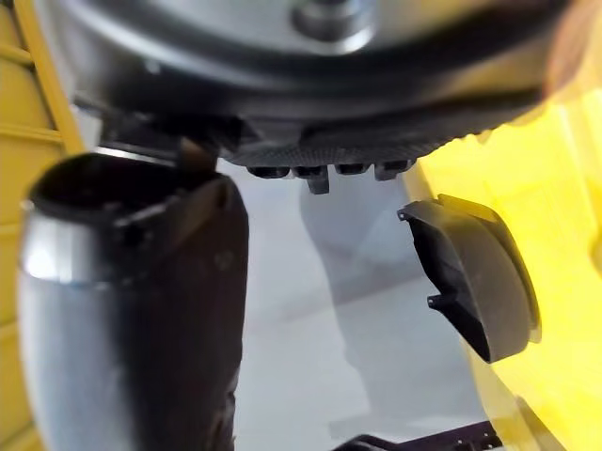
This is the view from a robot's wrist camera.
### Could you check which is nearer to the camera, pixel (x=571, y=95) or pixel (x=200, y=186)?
Pixel (x=200, y=186)

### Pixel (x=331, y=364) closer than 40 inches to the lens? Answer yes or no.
Yes

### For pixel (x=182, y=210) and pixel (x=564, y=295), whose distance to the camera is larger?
Pixel (x=564, y=295)

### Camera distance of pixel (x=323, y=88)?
About 1.9 inches

